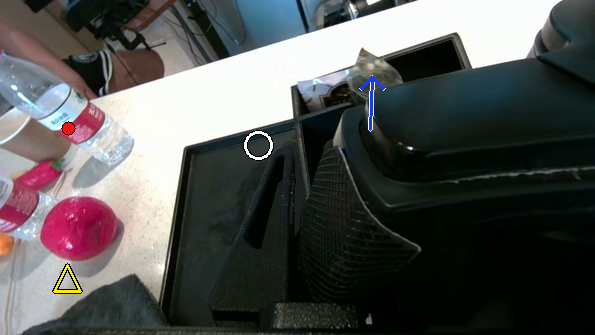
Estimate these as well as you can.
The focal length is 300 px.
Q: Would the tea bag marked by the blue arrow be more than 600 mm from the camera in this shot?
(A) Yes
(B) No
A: B
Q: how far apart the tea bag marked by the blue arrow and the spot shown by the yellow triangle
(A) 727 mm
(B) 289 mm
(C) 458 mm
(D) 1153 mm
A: C
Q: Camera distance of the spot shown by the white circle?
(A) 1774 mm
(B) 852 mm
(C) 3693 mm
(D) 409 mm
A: D
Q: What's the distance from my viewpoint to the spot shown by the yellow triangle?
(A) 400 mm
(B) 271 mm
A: A
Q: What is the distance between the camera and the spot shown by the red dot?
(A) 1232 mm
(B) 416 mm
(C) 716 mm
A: B
